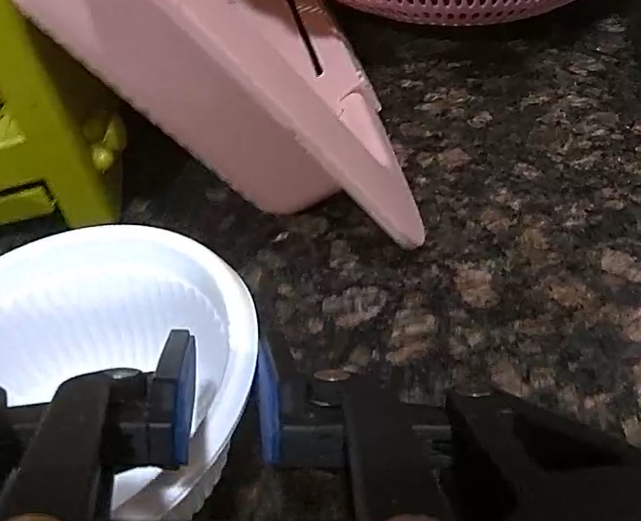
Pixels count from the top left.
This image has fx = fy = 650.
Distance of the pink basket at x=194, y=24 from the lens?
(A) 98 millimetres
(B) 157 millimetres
(B) 157 millimetres
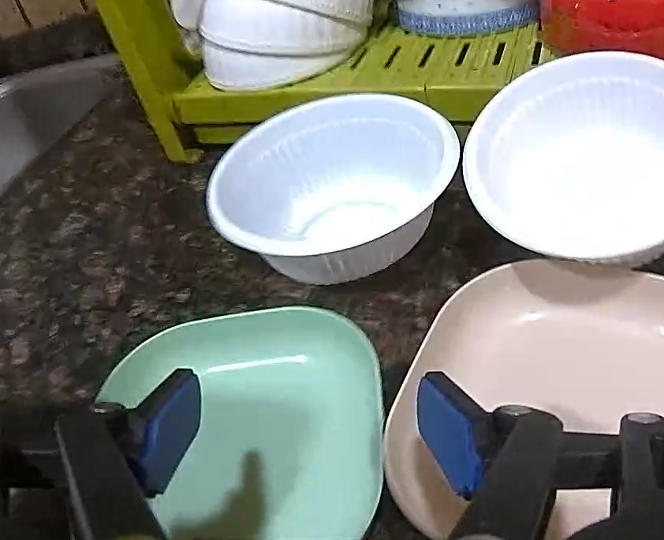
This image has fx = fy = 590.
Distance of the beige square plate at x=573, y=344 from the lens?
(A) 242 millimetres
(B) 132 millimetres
(A) 242 millimetres
